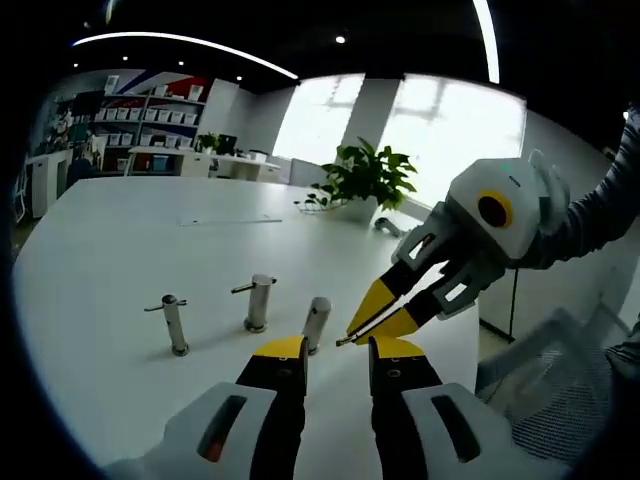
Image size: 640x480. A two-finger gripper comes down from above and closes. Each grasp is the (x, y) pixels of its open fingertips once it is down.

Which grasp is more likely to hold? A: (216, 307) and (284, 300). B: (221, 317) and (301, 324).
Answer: A

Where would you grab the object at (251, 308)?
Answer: [[219, 300], [289, 303]]

